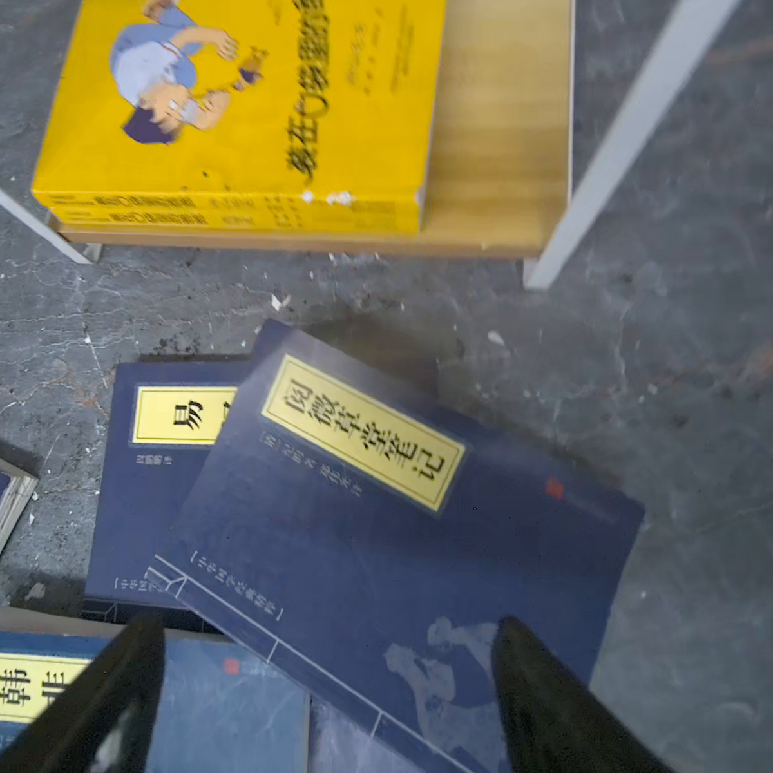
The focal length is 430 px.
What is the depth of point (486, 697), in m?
0.173
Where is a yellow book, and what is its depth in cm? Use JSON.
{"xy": [239, 114], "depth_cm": 22.0}
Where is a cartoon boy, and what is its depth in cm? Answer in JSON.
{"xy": [154, 49], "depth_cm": 24.1}
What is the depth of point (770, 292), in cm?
20.9
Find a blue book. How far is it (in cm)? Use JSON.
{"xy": [377, 524], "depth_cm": 19.5}
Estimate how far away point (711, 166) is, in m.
0.228
